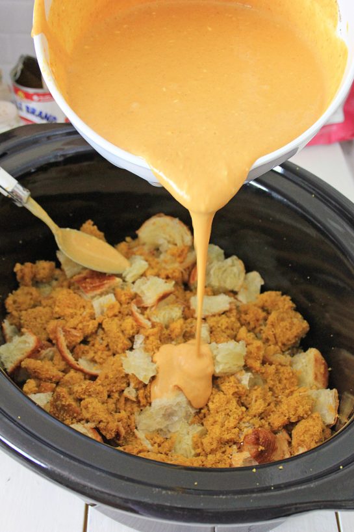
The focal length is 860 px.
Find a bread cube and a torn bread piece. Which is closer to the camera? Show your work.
Bread cube: pixel (164, 233), depth: about 78.1 cm
Torn bread piece: pixel (165, 415), depth: about 68.2 cm
Comparison: 68.2 < 78.1
Answer: torn bread piece
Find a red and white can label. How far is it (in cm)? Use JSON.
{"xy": [37, 106], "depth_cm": 93.7}
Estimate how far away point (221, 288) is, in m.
0.766
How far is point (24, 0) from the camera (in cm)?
90.6
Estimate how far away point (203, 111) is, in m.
0.579
